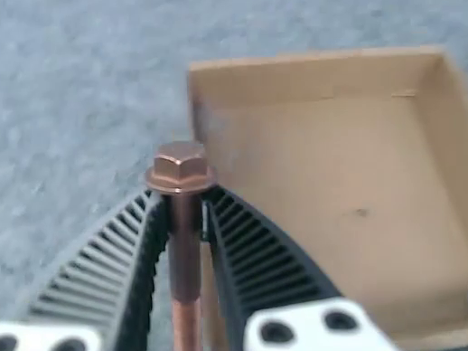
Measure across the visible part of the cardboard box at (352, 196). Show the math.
Actual size ≈ 13.9 cm
Endpoints: (341, 52), (361, 302)
Size in the image = sqrt((361 - 341)^2 + (302 - 52)^2) = 251 px
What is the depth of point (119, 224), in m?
0.104
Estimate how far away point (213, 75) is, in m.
0.238
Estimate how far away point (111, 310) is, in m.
0.082
